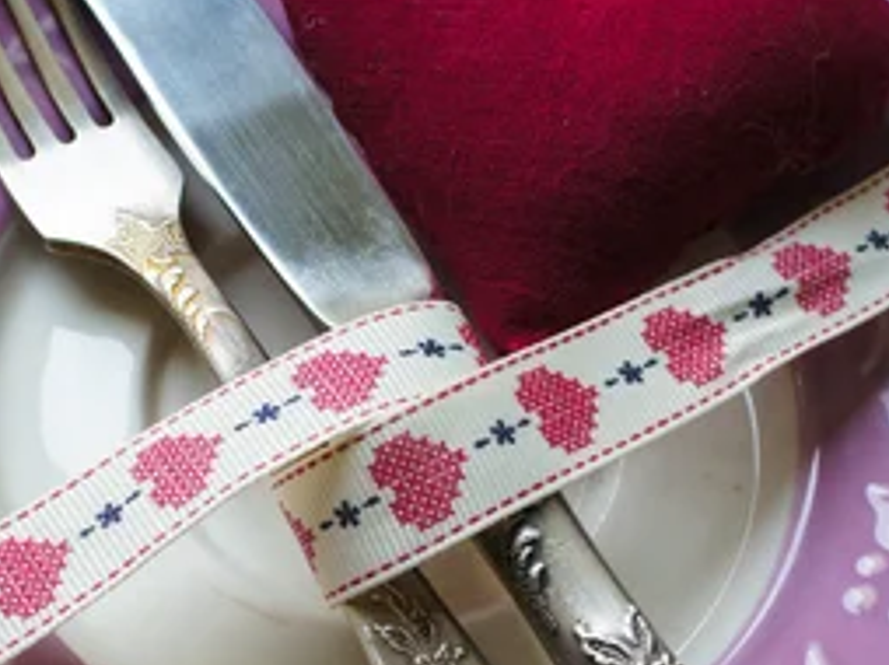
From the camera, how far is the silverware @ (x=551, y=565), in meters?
I'd say 0.410 meters.
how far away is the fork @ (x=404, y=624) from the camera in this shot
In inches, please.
16.1 inches from the camera.
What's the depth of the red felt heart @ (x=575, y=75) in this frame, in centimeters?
I'd estimate 42.1 centimeters.
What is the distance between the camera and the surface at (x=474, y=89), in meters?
The depth is 0.425 meters.
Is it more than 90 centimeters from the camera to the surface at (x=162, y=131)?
no
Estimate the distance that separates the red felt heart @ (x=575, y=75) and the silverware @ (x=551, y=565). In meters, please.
About 0.066 meters.
